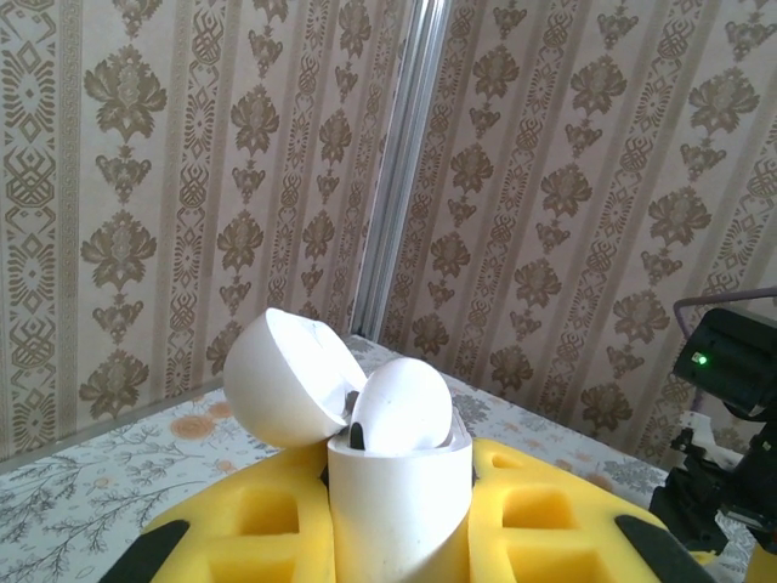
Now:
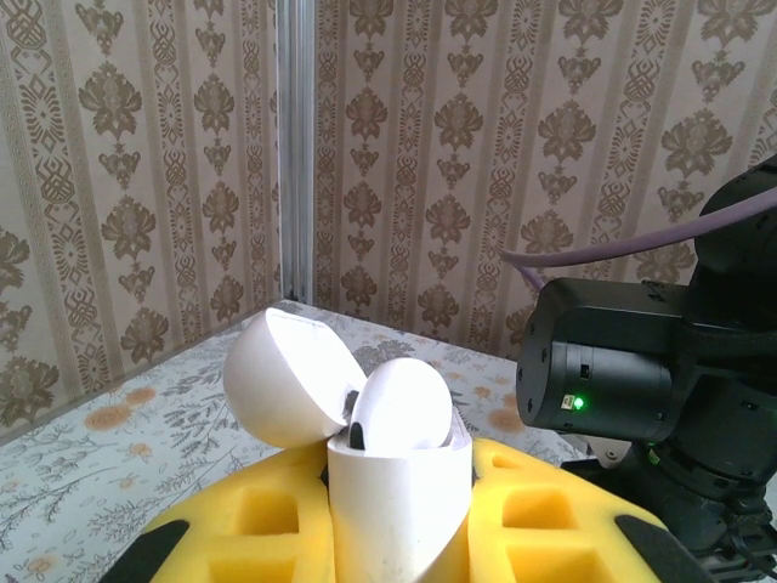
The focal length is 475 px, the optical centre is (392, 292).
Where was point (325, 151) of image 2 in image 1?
[422, 197]
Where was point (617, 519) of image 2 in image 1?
on the gripper
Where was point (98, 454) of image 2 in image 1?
[186, 464]
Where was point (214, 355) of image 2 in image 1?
hidden
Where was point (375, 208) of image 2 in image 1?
[463, 260]
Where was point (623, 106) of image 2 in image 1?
[744, 200]
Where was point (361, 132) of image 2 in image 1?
[462, 185]
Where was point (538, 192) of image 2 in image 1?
[638, 271]
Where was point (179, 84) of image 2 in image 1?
[311, 114]
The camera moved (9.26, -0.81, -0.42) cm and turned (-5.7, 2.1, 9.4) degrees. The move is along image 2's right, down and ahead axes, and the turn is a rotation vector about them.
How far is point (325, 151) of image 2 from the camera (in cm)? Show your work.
Same point in image 1: (422, 197)
Lens distortion: small
Without the rotation = (422, 197) rotated by (5.7, -2.1, -9.4) degrees = (385, 145)
Disparity in x = 385 - 325 = 60 px
Pixels from centre = 385 - 392 = -7 px
Depth = (focal length * move right - pixels from centre * move ahead) / disparity = (475 * 9.26 - (-7) * (-0.42)) / 60 = (4398.5 - 2.94) / 60 = 4395.56 / 60 = 73.3 cm
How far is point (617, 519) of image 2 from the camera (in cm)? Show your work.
Same point in image 1: it moves with the camera, so can't triangulate
Depth by eye ~ 6.1 cm
